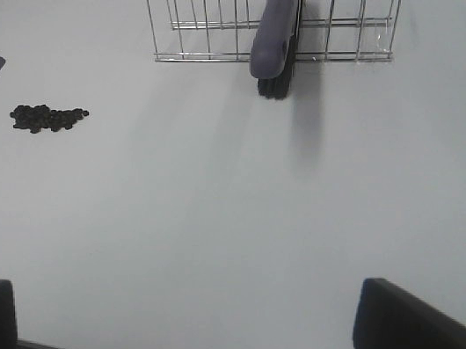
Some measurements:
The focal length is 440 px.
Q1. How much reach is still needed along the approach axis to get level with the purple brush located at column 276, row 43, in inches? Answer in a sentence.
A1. The purple brush located at column 276, row 43 lies ahead of the gripper tips, along the gripper axis, by 10.8 in.

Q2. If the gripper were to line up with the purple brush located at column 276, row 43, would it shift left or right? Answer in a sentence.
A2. Compared with the jaws, the purple brush located at column 276, row 43 is off to the right.

